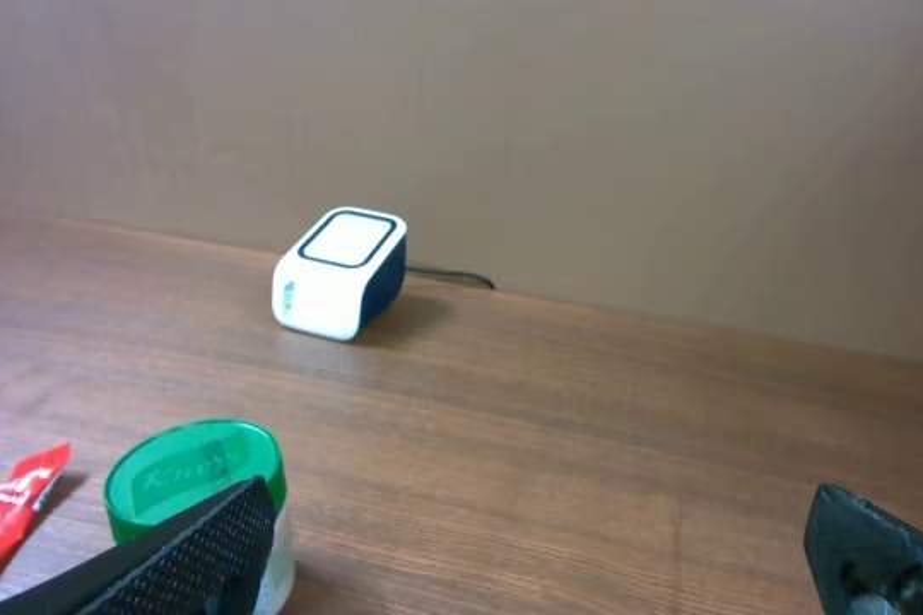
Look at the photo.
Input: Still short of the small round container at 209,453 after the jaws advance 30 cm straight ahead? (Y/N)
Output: N
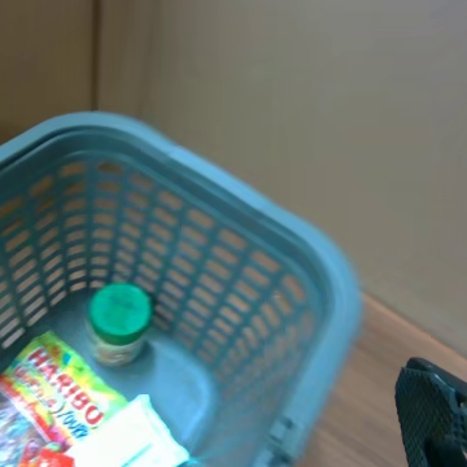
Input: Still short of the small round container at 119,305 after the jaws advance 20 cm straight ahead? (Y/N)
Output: Y
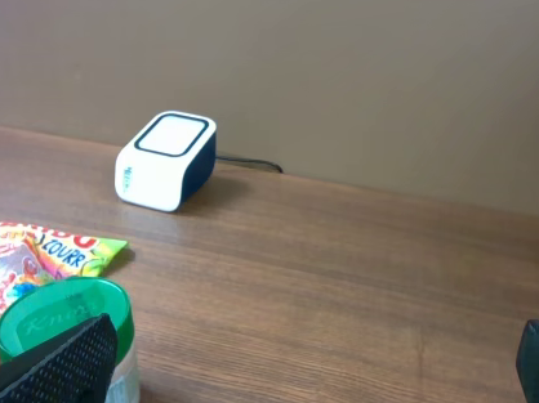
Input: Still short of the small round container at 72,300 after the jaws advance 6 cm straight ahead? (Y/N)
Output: Y
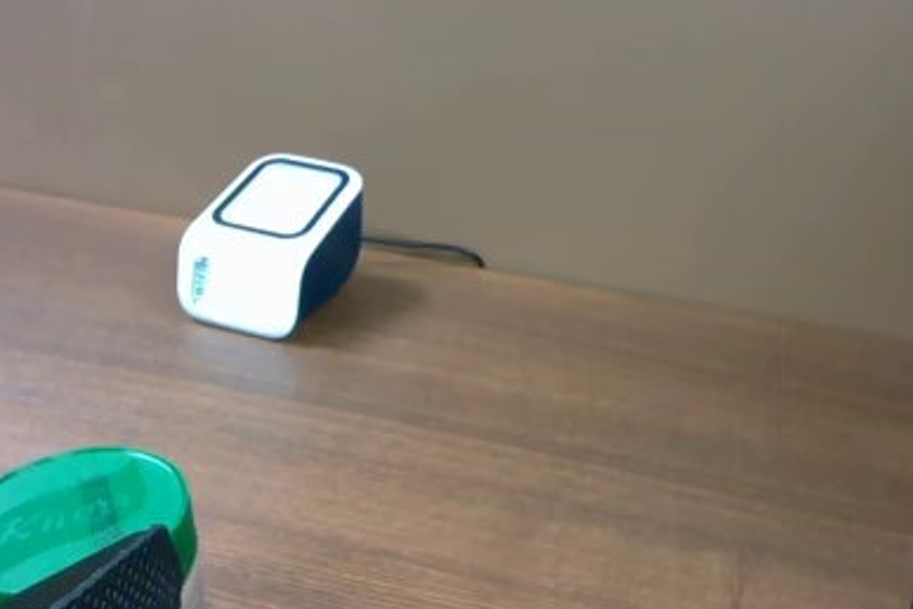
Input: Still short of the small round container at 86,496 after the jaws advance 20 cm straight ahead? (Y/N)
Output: N
